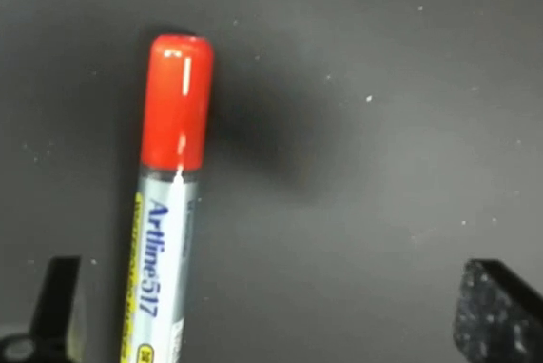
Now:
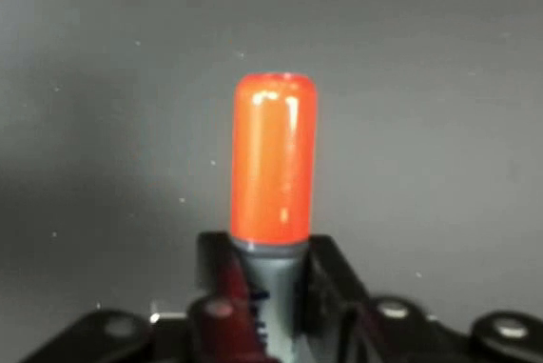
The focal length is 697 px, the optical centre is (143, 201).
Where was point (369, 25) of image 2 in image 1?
[372, 131]
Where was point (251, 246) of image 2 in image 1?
moved
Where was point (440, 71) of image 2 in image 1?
[431, 205]
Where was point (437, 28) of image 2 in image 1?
[447, 157]
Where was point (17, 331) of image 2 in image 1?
out of view
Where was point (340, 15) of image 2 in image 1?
[344, 111]
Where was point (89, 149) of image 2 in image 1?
[4, 174]
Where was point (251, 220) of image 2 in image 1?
moved
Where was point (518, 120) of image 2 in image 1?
hidden
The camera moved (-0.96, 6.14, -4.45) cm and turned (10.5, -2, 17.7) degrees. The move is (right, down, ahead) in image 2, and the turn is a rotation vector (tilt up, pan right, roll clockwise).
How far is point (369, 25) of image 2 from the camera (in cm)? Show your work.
Same point in image 1: (372, 131)
Lens distortion: small
Corrected for the turn = (372, 131) rotated by (-10.5, 2, -17.7) degrees = (384, 187)
Shift in y = 187 − 25 = 162 px
Pixels from centre = 187 − 201 = -14 px
Depth = (focal length × move down − pixels from centre × move ahead) / shift = (697 × 6.14 − (-14) × (-4.45)) / 162 = (4279.58 − 62.3) / 162 = 4217.28 / 162 = 26.0 cm
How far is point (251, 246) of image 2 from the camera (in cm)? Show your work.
Same point in image 1: it moved, so can't triangulate
Estimated depth ≈ 16.0 cm
